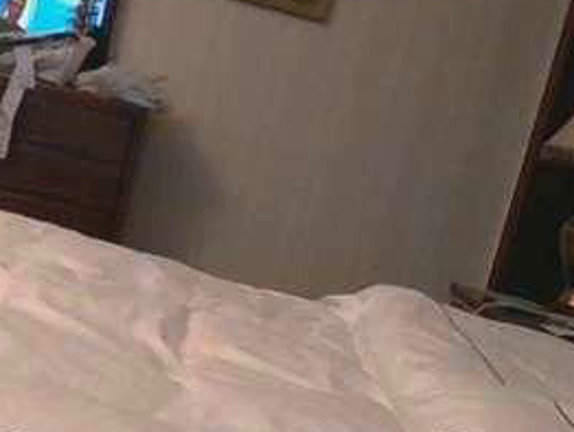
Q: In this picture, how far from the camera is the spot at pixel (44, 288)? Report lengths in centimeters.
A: Around 121.3 cm
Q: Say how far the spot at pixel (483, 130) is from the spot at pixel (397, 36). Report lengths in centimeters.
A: Around 54.8 cm
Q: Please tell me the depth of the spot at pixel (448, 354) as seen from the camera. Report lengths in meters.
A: Around 1.235 m
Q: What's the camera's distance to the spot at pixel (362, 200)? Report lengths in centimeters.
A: Around 378.1 cm
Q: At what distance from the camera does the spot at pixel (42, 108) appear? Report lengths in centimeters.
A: Around 306.5 cm
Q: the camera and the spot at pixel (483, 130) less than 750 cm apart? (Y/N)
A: Y
